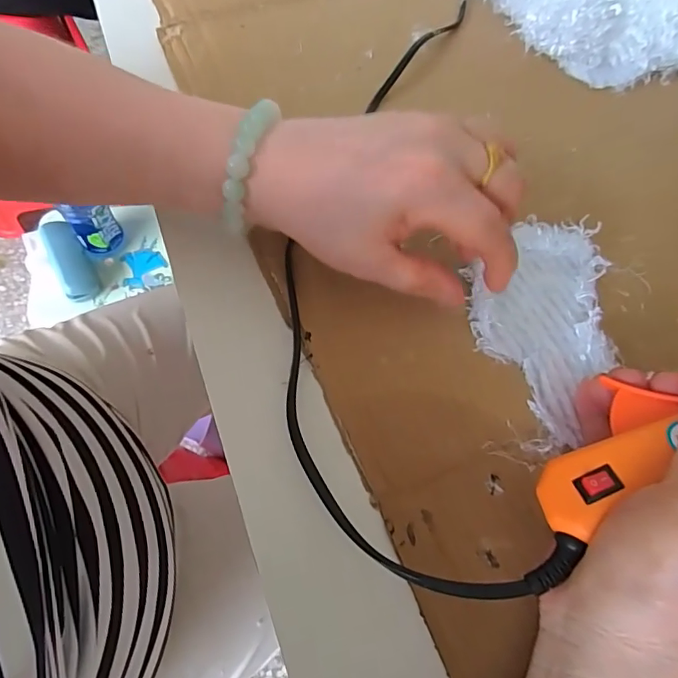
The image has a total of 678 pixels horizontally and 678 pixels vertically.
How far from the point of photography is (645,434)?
7.36 inches

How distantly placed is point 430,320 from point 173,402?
359mm

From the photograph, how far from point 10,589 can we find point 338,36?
37.5 cm

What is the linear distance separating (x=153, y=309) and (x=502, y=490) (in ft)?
1.325

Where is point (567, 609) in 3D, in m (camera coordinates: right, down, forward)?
(0.083, 0.098, 0.174)

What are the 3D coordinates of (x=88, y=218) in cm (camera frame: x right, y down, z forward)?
(-38.3, -18.5, 73.4)

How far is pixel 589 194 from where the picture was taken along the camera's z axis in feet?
1.035

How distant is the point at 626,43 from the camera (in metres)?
0.346

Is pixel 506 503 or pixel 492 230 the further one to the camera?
pixel 506 503

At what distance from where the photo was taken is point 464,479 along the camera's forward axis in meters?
0.227

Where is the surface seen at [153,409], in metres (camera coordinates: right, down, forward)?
(-0.193, 0.073, 0.499)

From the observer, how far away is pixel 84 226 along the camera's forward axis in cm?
75.6

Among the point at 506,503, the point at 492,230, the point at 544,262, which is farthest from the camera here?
the point at 544,262

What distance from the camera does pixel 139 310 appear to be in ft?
1.646

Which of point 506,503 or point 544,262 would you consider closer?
point 506,503

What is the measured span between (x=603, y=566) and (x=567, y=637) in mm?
30

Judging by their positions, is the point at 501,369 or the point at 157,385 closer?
the point at 501,369

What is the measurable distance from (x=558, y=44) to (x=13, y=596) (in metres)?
0.435

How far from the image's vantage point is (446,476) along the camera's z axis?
0.745 feet

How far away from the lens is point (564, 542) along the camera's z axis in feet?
0.611

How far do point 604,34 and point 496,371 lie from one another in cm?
27.1

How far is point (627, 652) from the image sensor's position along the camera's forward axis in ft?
0.497

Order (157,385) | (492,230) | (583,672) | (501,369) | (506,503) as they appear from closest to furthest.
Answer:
(583,672) < (492,230) < (506,503) < (501,369) < (157,385)
